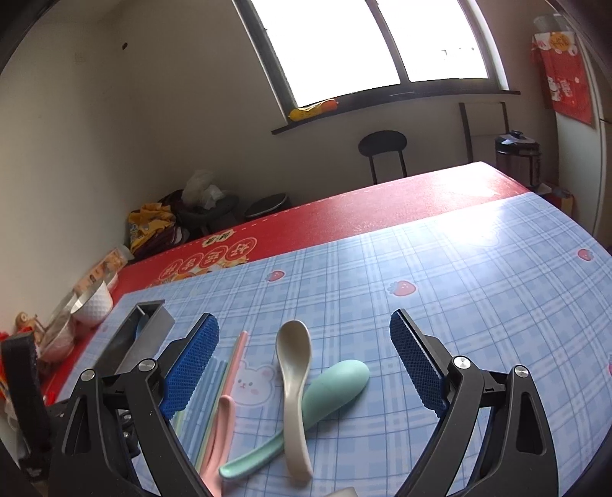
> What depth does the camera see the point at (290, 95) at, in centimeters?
106.9 centimeters, roughly.
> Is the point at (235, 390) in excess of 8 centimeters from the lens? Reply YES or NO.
YES
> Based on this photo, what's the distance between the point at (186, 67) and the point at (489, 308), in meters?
~1.561 meters
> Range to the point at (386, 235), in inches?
12.8 inches or so.
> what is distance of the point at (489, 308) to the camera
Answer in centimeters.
It's 16.4 centimeters away.
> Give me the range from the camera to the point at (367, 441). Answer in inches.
About 4.8 inches.
